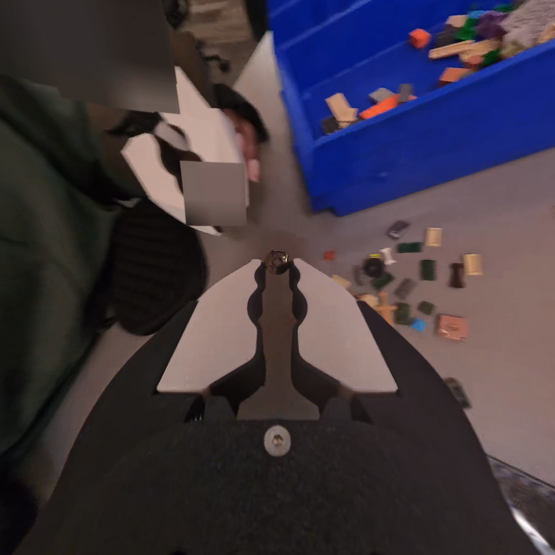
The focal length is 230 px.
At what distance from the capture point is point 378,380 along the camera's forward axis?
0.07 meters

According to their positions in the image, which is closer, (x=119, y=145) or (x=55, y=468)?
(x=119, y=145)

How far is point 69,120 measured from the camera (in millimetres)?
274

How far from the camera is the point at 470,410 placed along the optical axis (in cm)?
15.0

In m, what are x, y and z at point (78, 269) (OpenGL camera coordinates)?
(-0.227, 0.009, -0.266)

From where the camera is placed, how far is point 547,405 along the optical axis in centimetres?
13.9

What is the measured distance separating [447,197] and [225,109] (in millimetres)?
199

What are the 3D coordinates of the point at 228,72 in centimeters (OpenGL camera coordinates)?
(-34.4, 143.8, -163.5)

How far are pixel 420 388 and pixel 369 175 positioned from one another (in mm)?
148

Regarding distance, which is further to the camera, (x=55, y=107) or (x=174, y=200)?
(x=55, y=107)

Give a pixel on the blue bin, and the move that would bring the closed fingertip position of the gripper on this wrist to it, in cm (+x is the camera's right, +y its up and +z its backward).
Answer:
[420,150], offset (9.2, 7.4, -0.6)

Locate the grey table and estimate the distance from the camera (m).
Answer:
(509, 370), 0.149 m

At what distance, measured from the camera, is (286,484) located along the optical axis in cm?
4.3

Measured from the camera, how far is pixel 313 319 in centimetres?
8.6

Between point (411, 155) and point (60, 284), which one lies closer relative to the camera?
point (411, 155)

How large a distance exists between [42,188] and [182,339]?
295mm

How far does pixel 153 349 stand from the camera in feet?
0.24

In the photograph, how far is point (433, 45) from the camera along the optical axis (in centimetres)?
24.2

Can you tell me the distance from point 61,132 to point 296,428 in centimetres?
39.1
